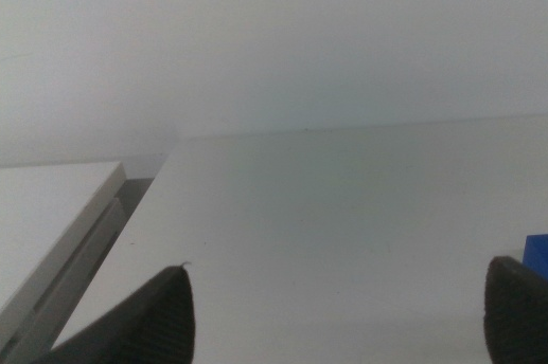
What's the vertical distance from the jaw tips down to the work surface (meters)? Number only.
0.176
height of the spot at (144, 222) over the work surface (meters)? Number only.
0.000
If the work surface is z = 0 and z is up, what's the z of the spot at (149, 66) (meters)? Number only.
0.099
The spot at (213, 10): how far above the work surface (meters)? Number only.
0.158
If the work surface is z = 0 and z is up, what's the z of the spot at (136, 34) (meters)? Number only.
0.138
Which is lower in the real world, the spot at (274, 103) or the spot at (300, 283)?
spot at (300, 283)
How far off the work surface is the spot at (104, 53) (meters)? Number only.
0.119
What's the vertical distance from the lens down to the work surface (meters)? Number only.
0.260
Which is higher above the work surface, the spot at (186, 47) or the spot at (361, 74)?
spot at (186, 47)
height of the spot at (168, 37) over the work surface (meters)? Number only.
0.132
